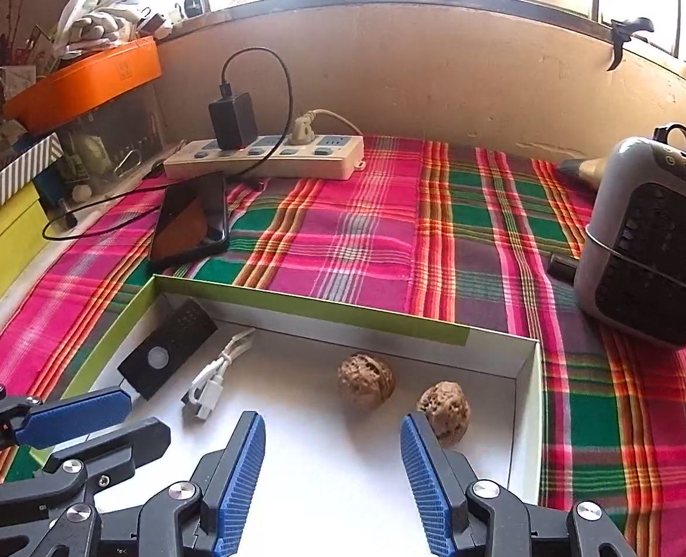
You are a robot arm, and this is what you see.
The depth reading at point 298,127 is 0.396 m.
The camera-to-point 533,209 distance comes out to 0.325 m.
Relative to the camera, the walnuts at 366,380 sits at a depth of 0.165 m.
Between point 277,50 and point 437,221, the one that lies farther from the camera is point 277,50.
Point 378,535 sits 0.130 m from the camera.
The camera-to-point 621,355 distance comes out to 0.189 m.
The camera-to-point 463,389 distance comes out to 0.183 m.
